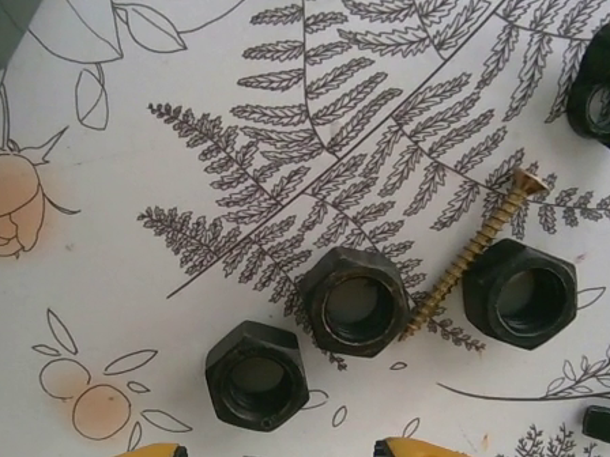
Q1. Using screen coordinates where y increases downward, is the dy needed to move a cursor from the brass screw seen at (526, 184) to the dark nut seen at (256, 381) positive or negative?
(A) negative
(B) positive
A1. B

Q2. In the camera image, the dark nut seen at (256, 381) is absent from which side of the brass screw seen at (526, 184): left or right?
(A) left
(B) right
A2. B

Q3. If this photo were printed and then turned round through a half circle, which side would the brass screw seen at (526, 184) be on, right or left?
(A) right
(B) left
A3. B

